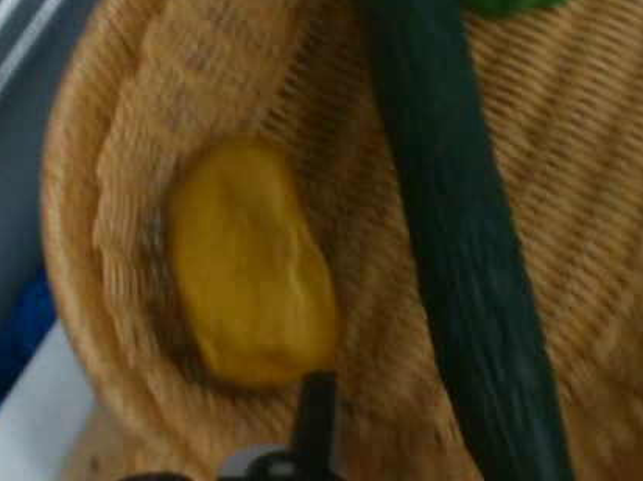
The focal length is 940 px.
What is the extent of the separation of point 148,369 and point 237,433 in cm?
3.7

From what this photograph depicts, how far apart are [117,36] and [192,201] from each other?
62mm

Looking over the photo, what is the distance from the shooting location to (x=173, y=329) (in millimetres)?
338

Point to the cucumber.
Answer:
[455,217]

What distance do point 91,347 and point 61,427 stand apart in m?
0.082

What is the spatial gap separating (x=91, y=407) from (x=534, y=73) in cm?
21.9

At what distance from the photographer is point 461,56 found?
30.1 cm

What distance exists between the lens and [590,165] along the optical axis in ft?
1.198

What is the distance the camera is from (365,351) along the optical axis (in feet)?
1.150

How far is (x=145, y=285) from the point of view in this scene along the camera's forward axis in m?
0.337

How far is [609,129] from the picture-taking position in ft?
1.208

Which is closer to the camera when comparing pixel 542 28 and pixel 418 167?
pixel 418 167

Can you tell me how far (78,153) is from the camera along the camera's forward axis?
0.321 meters

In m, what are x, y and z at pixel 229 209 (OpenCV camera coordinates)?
(-0.032, -0.011, 0.330)

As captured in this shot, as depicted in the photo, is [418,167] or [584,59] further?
[584,59]

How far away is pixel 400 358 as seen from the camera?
34.8 centimetres

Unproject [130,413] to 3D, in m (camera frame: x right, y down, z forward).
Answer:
(-0.060, 0.055, 0.305)
